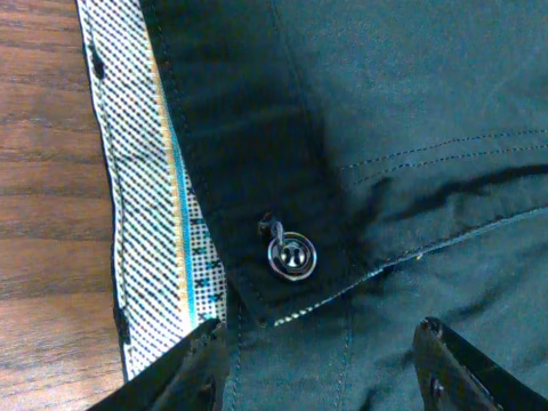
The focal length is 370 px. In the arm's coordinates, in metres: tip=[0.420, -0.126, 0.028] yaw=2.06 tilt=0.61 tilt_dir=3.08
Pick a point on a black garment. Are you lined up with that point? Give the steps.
Black garment: pixel (450, 131)
Going straight down, the gripper lands at: (301, 321)
Error right in the image ≈ 0.065 m
Error up in the image ≈ 0.067 m
Image right, in the arm's axes = (cos(yaw), sin(yaw)) = (cos(2.06), sin(2.06)) = (-0.470, 0.883)
Image up, in the arm's axes = (-sin(yaw), cos(yaw)) = (-0.883, -0.470)
Move = error right * image right + error up * image up = 0.065 * (-0.470, 0.883) + 0.067 * (-0.883, -0.470) = (-0.090, 0.026) m
Goal = tip + move = (0.420, -0.126) + (-0.090, 0.026) = (0.330, -0.100) m
Distance to move = sqrt((-0.090)^2 + 0.026^2) = 0.094 m
Lined up (within 0.02 m)? 0.094 >= 0.02, so no
